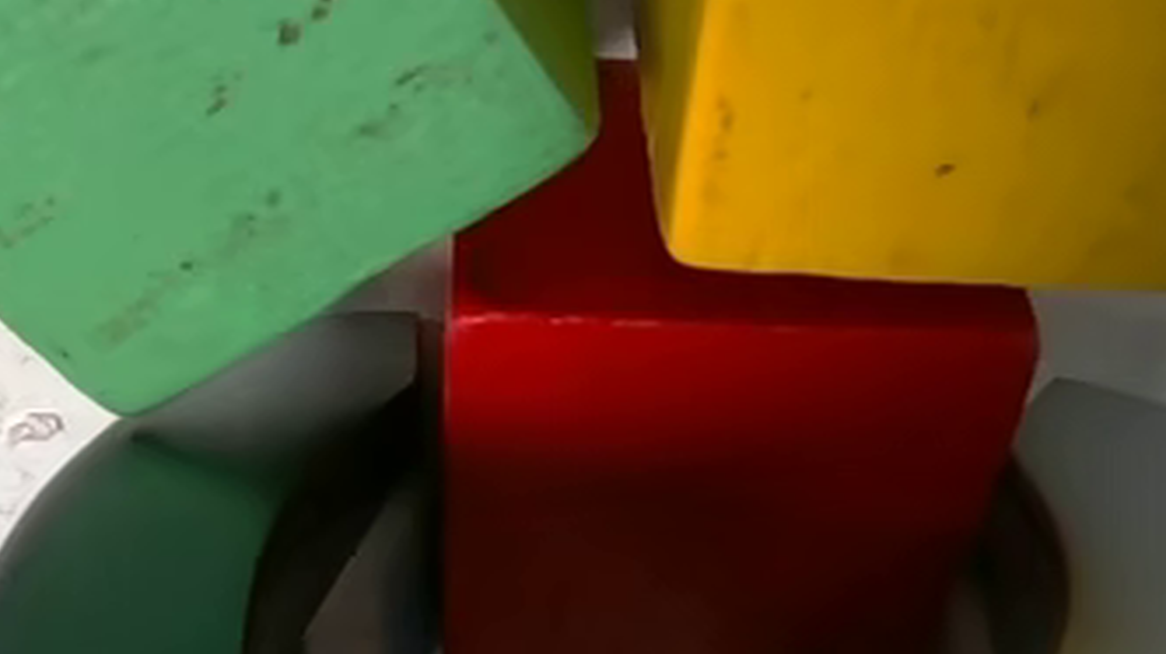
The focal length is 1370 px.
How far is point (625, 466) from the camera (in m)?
0.096
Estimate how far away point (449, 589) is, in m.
0.104
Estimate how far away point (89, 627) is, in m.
0.083
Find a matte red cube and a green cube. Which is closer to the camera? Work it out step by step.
Matte red cube: at (716, 480), depth ≈ 9.6 cm
Green cube: at (173, 1), depth ≈ 7.5 cm
Depths: 7.5 < 9.6
Closer: green cube
